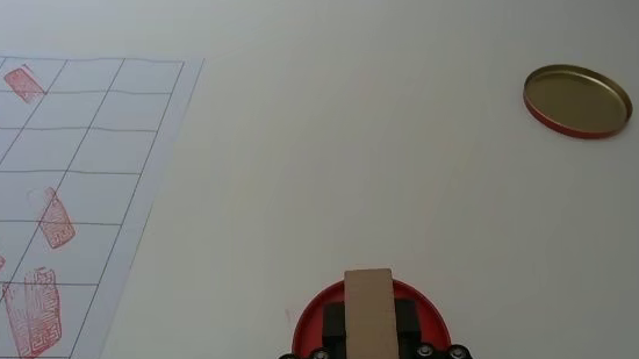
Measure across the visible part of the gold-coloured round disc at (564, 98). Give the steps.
Physical size ≈ 6.7 cm
Edges: (523, 88), (631, 115)
Size in the image = √((631 − 523)² + (115 − 88)²) = 111 px
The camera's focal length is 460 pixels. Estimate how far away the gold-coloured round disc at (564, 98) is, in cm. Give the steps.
Depth = focal length × physical size ÷ size in the image = 460 × 6.7 ÷ 111 = 27.8 cm
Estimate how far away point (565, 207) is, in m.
0.244
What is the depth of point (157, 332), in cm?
19.5
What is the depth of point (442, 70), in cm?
31.1
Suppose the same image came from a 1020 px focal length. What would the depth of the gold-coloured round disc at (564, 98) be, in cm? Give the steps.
Depth = focal length × physical size ÷ size in the image = 1020 × 6.7 ÷ 111 = 61.6 cm
